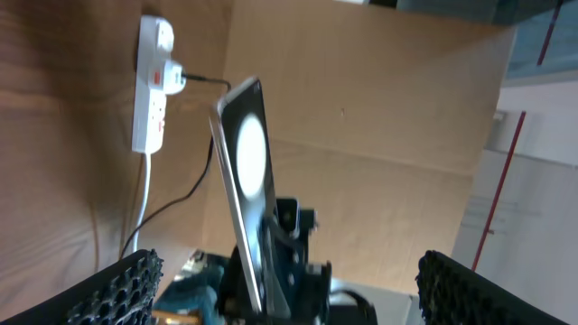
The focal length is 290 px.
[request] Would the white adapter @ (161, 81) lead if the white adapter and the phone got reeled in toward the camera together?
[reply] No
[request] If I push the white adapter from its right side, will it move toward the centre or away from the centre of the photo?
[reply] Away from the centre
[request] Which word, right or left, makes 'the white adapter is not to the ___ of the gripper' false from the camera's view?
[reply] Left
